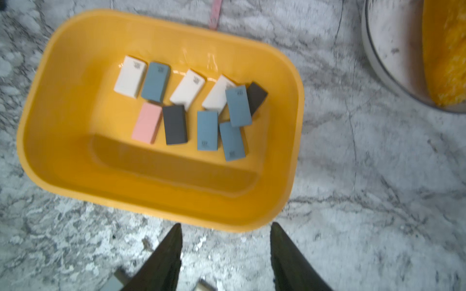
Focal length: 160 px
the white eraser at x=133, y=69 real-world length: 46 mm
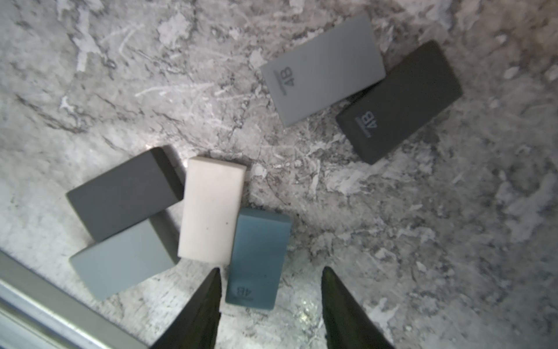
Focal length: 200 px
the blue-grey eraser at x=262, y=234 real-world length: 45 mm
